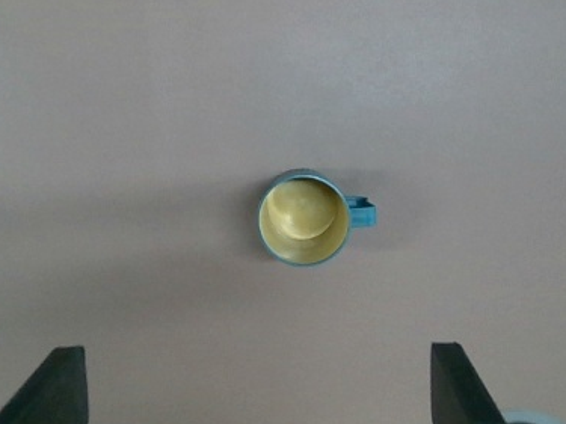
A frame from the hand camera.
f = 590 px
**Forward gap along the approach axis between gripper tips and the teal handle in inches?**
14.6 in.

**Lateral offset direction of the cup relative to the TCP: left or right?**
Right.

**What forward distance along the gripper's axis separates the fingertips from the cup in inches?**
16.7 in.

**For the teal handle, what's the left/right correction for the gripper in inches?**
2.9 in right.

